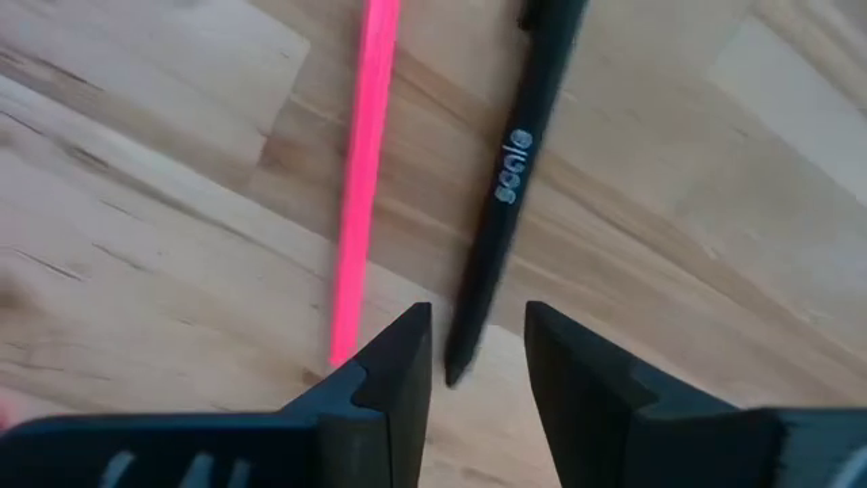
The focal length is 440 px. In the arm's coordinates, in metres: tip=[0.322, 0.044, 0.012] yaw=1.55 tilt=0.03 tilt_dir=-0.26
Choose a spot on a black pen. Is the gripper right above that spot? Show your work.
Black pen: pixel (501, 204)
Where the gripper would land: (479, 285)
Gap right in the image ≈ 0.004 m
Gap up in the image ≈ 0.025 m
Image right, in the arm's axes = (cos(yaw), sin(yaw)) = (cos(1.55), sin(1.55)) = (0.021, 1.000)
Image up, in the arm's axes = (-sin(yaw), cos(yaw)) = (-1.000, 0.021)
Move = gap right · image right + gap up · image up = 0.004 · (0.021, 1.000) + 0.025 · (-1.000, 0.021) = (-0.025, 0.005) m
Goal = tip + move = (0.322, 0.044) + (-0.025, 0.005) = (0.297, 0.049) m
Length of the move = √((-0.025)² + 0.005²) = 0.025 m
Lined up (within 0.02 m)? 0.025 ≥ 0.02, so no
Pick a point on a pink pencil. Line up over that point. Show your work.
Pink pencil: pixel (362, 176)
Where the gripper would land: (479, 285)
Gap right in the image ≈ -0.032 m
Gap up in the image ≈ 0.031 m
Image right, in the arm's axes = (cos(yaw), sin(yaw)) = (cos(1.55), sin(1.55)) = (0.021, 1.000)
Image up, in the arm's axes = (-sin(yaw), cos(yaw)) = (-1.000, 0.021)
Move = gap right · image right + gap up · image up = -0.032 · (0.021, 1.000) + 0.031 · (-1.000, 0.021) = (-0.032, -0.031) m
Goal = tip + move = (0.322, 0.044) + (-0.032, -0.031) = (0.290, 0.013) m
Length of the move = √((-0.032)² + (-0.031)²) = 0.045 m
Lined up to begin with (within 0.02 m)? 0.045 ≥ 0.02, so no
